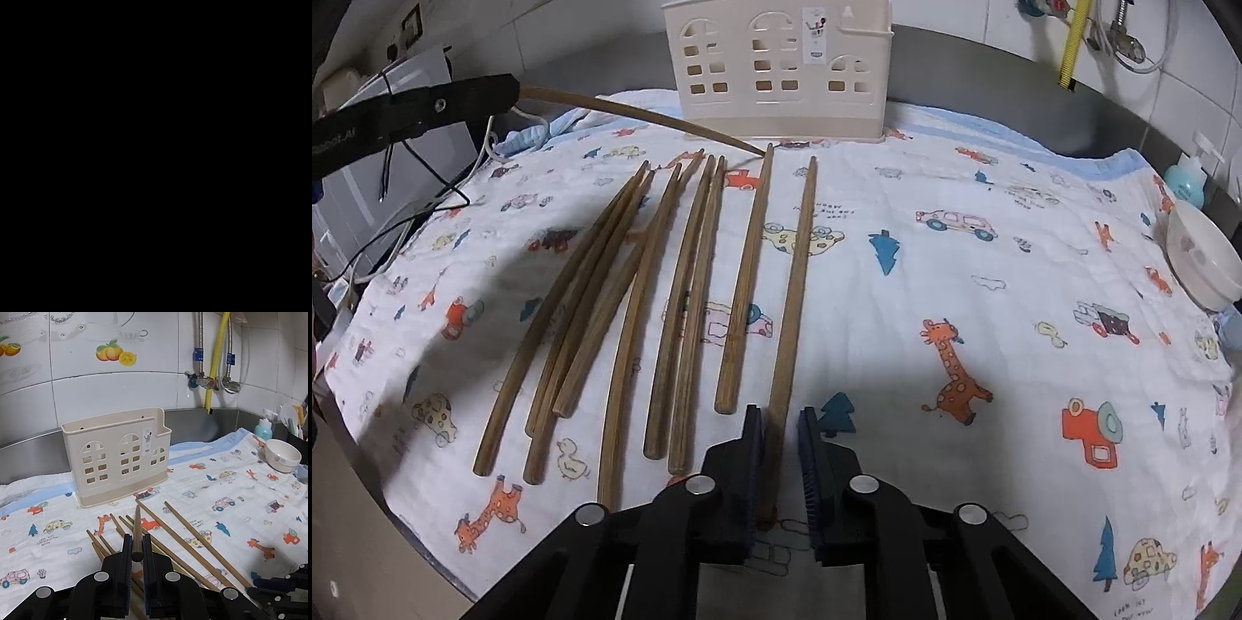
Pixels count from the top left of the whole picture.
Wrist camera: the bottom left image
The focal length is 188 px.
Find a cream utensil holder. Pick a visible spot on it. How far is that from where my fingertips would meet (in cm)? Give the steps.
Where the fingertips would meet: pixel (138, 541), depth: about 13.1 cm
Cream utensil holder: pixel (117, 454), depth: about 29.6 cm
Forward = object depth - fingertip depth = 29.6 - 13.1 = 16.5 cm
Right of the fingertips: about -3.4 cm
Down from the fingertips: about -9.6 cm
Straight-line distance = sqrt(forward^2 + right^2 + down^2) = sqrt(16.5^2 + (-3.4)^2 + (-9.6)^2) = 19.4 cm
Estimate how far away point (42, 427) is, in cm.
34.9
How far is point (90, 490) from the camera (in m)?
0.315
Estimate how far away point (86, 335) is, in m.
0.281
